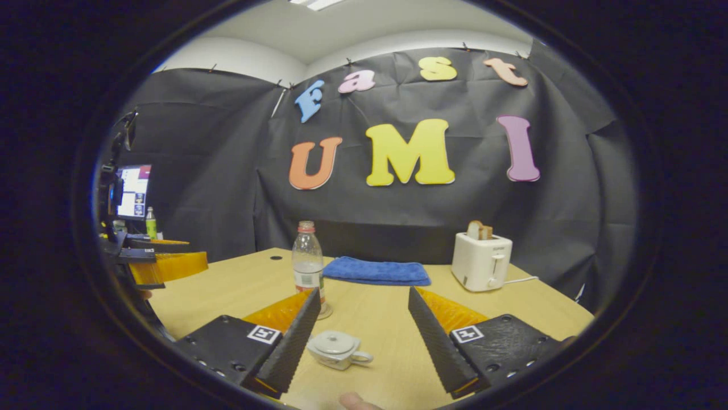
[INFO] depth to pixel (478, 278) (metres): 0.359
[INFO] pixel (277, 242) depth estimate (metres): 0.890
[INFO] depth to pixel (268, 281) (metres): 0.456
